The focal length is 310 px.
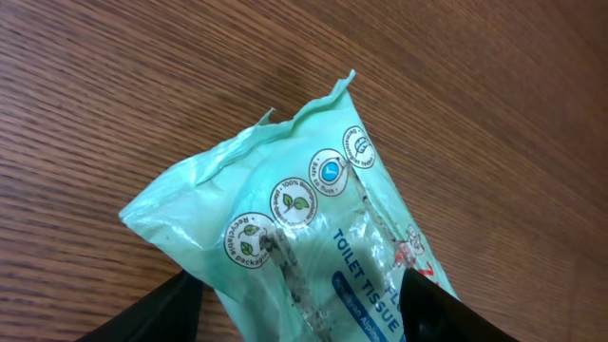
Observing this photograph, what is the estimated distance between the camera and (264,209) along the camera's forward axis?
0.088 meters

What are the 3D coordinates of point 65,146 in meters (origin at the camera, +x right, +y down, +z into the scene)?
(-0.069, -0.007, 0.089)

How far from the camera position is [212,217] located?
0.085 metres

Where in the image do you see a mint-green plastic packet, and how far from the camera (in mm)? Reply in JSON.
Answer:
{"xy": [304, 228], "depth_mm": 92}

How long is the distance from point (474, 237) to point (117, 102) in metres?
0.175

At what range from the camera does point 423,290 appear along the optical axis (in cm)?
7.8

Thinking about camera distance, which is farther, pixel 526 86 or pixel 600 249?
pixel 600 249

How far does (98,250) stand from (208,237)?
0.116ft

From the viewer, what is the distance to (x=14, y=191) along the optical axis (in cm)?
8.3

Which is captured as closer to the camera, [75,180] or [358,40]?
[75,180]

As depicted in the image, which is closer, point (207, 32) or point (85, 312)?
point (85, 312)

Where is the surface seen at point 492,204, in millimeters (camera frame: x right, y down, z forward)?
(109, 20, 174)

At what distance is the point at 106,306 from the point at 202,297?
2.7 cm

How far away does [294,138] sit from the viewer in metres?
0.101

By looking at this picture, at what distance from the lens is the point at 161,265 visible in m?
0.097

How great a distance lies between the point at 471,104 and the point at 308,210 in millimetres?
136

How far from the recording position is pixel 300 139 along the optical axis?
3.98 inches

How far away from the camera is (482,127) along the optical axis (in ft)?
0.582
